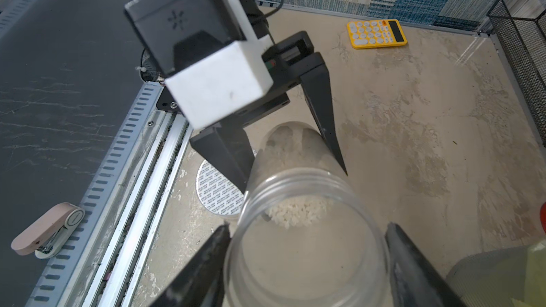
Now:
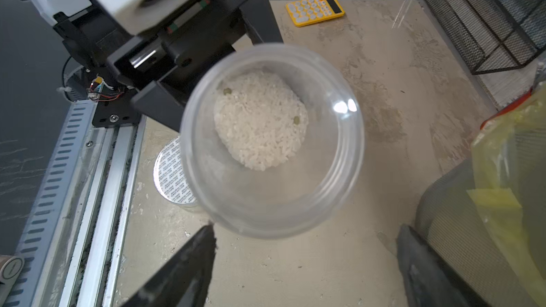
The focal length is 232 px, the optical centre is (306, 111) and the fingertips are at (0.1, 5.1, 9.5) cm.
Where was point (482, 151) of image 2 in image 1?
[542, 263]
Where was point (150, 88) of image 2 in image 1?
[207, 133]
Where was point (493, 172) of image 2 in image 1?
out of view
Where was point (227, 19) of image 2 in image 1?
[287, 83]
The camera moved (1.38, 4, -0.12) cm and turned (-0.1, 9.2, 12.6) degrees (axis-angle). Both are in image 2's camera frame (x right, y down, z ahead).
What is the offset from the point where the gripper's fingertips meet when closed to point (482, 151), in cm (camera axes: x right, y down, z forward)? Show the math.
Match in image 1: (542, 263)
Lens distortion: small, but non-square pixels can throw off triangulation
Estimated depth ≈ 23.1 cm
Right of the camera ≈ 17.6 cm
Down from the camera ≈ 3.7 cm
From the fingertips = (right, down, depth) − fingertips = (17.6, 3.7, 23.1) − (0.1, 5.1, 9.5) = (17.5, -1.4, 13.6) cm
Would the fingertips close on that exact spot? no
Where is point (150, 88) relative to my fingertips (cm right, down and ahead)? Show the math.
Match in image 1: (207, 133)
Lens distortion: small
Corrected for the turn = (207, 133) rotated by (0.1, -9.2, -12.6) degrees = (168, 162)
Disparity in y = 162 − 88 = 74 px
Pixels from centre = 162 − 111 = 51 px
Depth = (focal length × move down − pixels from centre × move ahead) ÷ disparity = (232 × 4 − 51 × (-0.12)) ÷ 74 = (928 − (-6.12)) ÷ 74 = 934.12 ÷ 74 = 12.6 cm
Right of the camera = (x − centre x) × depth ÷ focal length = (150 − 306) × 12.6 ÷ 232 = -8.5 cm
Down from the camera = (y − centre y) × depth ÷ focal length = (88 − 111) × 12.6 ÷ 232 = -1.2 cm
From the fingertips = (right, down, depth) − fingertips = (-8.5, -1.2, 12.6) − (0.1, 5.1, 9.5) = (-8.6, -6.3, 3.1) cm
Would the fingertips close on that exact spot? no
